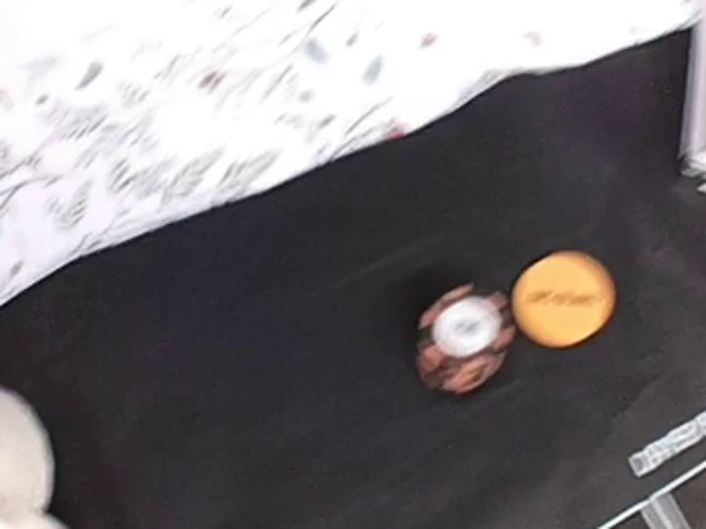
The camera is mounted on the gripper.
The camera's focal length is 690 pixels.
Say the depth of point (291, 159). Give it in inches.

Roughly 16.0 in from the viewpoint.

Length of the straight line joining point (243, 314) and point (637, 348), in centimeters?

Roughly 21.2 cm in a straight line.

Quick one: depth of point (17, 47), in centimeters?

I'd estimate 44.3 cm.

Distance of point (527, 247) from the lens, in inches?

It's roughly 14.6 in from the lens.

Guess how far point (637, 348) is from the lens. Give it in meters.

Somewhere near 0.344 m.

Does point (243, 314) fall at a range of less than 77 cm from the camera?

Yes

